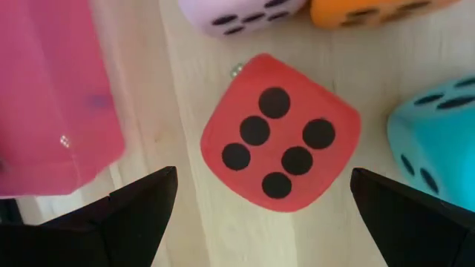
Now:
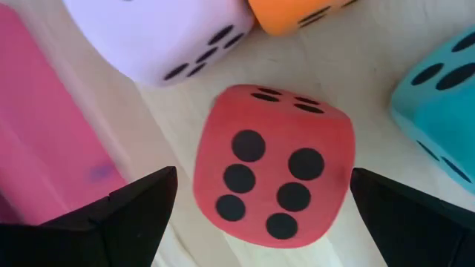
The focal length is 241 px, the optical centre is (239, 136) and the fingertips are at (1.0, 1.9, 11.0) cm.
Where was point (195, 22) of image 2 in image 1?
out of view
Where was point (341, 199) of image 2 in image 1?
[337, 174]
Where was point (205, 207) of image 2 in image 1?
[210, 150]
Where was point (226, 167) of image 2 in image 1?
[246, 117]
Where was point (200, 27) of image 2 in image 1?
out of view
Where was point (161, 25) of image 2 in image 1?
out of view
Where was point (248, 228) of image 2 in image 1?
[245, 180]
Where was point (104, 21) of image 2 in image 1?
out of view
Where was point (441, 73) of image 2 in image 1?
[442, 100]
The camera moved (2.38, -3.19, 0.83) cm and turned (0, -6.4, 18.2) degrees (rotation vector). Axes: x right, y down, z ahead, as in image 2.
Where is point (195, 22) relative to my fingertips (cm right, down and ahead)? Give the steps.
Match in image 1: out of view, so can't triangulate
Depth by eye ≈ 12.6 cm
Right of the camera = (x - centre x) * depth / focal length = (195 - 239) * 12.6 / 241 = -2.3 cm
Down from the camera = (y - centre y) * depth / focal length = (22 - 136) * 12.6 / 241 = -6.0 cm
Offset = (right, down, depth) - fingertips = (-2.3, -6.0, 12.6) - (1.0, 1.9, 11.0) = (-3.3, -7.9, 1.6) cm
Between the fingers? no
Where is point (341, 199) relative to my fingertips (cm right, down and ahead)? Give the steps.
Match in image 1: (337, 174)
Lens distortion: small
Corrected for the turn = (337, 174) rotated by (0, 6.4, -18.2) degrees = (377, 137)
Shift in y = 137 - 199 = -62 px
Pixels from centre = 137 - 136 = 1 px
Depth = (focal length * move down - pixels from centre * move ahead) / shift = (241 * (-3.19) - 1 * 0.83) / (-62) = (-768.79 - 0.83) / (-62) = -769.62 / (-62) = 12.4 cm
Right of the camera = (x - centre x) * depth / focal length = (341 - 239) * 12.4 / 241 = 5.2 cm
Down from the camera = (y - centre y) * depth / focal length = (199 - 136) * 12.4 / 241 = 3.2 cm
Offset = (right, down, depth) - fingertips = (5.2, 3.2, 12.4) - (1.0, 1.9, 11.0) = (4.2, 1.3, 1.4) cm
Between the fingers? maybe
